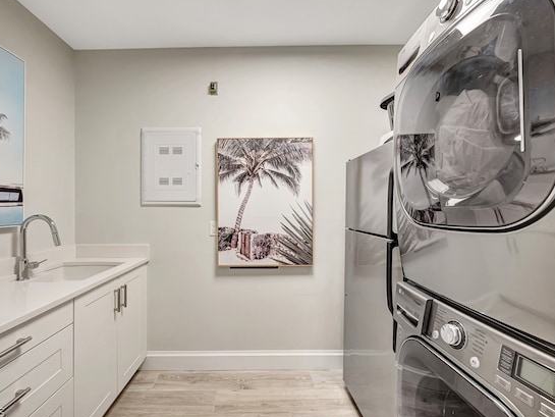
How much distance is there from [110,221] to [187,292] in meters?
0.85

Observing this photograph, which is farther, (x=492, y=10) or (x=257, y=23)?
(x=257, y=23)

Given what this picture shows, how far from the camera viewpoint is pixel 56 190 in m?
2.20

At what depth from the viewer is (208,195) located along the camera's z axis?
2.45 m

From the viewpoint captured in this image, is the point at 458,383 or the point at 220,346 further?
the point at 220,346

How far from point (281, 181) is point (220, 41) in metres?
1.18

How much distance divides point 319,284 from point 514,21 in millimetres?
2088

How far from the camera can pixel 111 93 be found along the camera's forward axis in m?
2.42

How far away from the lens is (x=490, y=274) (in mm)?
758

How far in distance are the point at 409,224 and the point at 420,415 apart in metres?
0.65

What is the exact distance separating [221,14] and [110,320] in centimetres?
208

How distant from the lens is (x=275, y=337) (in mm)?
2475

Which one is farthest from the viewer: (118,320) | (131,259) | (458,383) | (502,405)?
(131,259)

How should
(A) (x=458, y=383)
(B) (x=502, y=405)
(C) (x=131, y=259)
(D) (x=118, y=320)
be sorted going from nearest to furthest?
1. (B) (x=502, y=405)
2. (A) (x=458, y=383)
3. (D) (x=118, y=320)
4. (C) (x=131, y=259)

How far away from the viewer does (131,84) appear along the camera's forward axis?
2.43m

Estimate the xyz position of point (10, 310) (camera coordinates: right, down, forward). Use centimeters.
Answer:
(-104, 39, 114)

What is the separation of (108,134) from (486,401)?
2.72 metres

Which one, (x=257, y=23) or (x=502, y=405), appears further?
(x=257, y=23)

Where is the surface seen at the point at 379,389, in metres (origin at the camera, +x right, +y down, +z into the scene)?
(0.51, 0.92, 1.61)

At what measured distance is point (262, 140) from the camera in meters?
2.44

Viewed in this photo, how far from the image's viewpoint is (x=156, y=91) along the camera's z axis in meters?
2.43

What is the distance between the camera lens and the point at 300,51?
2465 mm

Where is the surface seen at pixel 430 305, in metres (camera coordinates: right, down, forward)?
(0.48, 0.31, 1.01)
